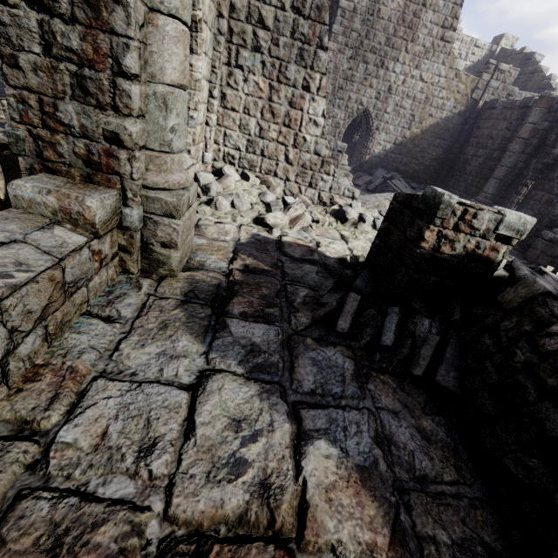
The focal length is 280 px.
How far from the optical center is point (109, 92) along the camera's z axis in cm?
287

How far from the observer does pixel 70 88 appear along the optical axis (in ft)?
9.34

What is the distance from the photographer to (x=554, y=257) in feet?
33.6

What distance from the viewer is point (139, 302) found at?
357cm

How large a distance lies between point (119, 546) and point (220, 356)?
5.43 ft

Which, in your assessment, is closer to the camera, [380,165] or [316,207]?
[316,207]

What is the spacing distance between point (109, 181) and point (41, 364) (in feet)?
6.86

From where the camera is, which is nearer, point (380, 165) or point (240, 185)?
point (240, 185)

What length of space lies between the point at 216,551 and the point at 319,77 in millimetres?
9199

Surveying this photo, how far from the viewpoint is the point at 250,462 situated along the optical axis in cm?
228

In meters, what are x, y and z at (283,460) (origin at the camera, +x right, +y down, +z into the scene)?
(0.04, 1.53, 2.36)

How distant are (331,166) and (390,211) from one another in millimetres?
4511

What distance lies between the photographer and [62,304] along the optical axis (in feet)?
9.11

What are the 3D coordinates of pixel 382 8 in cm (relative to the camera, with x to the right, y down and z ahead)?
(525, -1376, 1418)

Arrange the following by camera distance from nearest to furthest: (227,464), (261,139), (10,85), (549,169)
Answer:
1. (227,464)
2. (10,85)
3. (261,139)
4. (549,169)

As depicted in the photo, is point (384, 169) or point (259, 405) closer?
point (259, 405)

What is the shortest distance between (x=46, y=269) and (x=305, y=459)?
280 centimetres

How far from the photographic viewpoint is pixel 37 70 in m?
2.76

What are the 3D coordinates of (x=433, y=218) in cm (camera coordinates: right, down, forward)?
(199, -78, 359)

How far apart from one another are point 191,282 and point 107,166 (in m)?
1.80

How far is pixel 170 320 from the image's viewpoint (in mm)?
3426

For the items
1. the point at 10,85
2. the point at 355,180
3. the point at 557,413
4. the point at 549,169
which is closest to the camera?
the point at 557,413

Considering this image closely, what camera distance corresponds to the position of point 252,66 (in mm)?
7301
